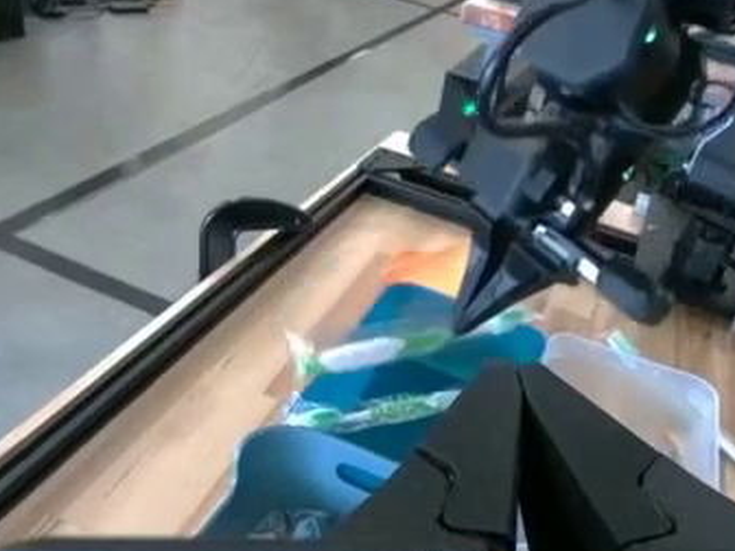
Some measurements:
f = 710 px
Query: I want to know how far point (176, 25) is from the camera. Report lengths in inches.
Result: It's about 151.4 inches away.
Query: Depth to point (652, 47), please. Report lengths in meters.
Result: I'd say 0.312 meters.
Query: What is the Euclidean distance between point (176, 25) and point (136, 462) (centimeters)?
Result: The distance is about 376.5 centimeters.
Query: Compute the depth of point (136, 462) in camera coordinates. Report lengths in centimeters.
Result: About 46.5 centimeters from the camera.
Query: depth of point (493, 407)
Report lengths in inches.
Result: Depth: 3.4 inches.
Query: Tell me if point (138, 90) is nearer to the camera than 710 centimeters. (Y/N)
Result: Y
